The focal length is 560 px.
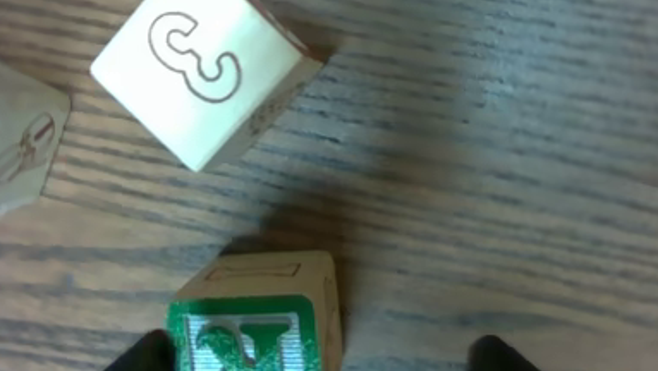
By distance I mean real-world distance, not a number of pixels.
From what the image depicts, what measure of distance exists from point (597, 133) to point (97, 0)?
0.397ft

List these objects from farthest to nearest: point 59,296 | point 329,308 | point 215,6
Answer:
point 59,296
point 329,308
point 215,6

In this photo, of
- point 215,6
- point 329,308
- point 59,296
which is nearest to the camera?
point 215,6

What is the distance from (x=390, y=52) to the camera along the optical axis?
12.6 cm

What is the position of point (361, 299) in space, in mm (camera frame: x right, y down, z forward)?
(8, 28, 137)

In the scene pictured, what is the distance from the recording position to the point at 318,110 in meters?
0.131

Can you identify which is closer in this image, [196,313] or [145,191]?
[196,313]

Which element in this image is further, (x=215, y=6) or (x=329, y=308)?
(x=329, y=308)

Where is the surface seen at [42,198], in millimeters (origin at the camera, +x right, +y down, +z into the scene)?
(-73, 3, 143)

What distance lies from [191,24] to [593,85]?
0.087 metres

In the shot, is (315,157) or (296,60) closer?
(296,60)

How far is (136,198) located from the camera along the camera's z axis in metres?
0.140

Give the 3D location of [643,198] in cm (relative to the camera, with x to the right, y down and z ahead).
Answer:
(7.1, 0.3, 12.5)

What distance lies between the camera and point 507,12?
0.400 ft

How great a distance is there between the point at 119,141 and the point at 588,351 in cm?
12.4

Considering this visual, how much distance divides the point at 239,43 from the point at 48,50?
65 millimetres

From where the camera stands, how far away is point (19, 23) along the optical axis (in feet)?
0.447

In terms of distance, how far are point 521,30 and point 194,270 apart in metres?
0.097

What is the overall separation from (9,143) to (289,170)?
6.1 centimetres

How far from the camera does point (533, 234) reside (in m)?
0.129

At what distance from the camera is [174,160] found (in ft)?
0.450

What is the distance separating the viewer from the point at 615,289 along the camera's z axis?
0.129m

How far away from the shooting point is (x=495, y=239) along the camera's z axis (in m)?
0.130
